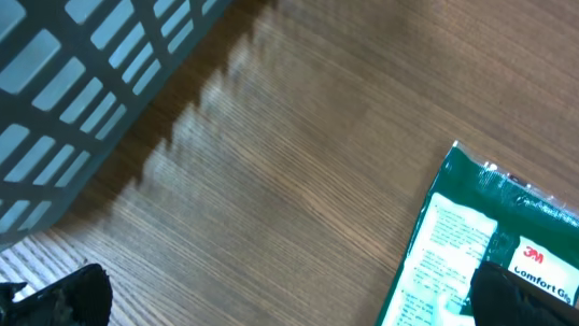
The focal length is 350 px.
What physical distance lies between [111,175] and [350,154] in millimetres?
186

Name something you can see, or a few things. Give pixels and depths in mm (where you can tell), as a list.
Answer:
- basket (45,73): 146 mm
- green package (498,256)

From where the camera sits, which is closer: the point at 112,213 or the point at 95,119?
the point at 95,119

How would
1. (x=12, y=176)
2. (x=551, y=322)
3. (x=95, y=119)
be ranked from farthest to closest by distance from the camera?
(x=95, y=119) > (x=12, y=176) > (x=551, y=322)

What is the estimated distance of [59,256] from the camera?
0.253 m

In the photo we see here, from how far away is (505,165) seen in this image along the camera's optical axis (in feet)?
0.937

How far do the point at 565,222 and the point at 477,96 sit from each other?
0.122 m

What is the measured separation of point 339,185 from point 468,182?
0.102 meters

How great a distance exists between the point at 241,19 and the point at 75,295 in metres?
0.269

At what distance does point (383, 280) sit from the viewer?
26.2 centimetres

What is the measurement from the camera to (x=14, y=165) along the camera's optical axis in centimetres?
16.2

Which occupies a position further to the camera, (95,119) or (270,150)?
(270,150)

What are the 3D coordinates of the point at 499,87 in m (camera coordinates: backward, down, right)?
(-0.300, -0.066, 0.184)

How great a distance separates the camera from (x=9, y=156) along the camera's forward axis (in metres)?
0.155

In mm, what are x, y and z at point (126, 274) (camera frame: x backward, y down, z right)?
(-253, 81, -118)

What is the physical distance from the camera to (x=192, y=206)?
0.870 ft

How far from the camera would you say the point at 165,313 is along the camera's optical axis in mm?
249

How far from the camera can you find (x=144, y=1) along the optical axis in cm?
17.7
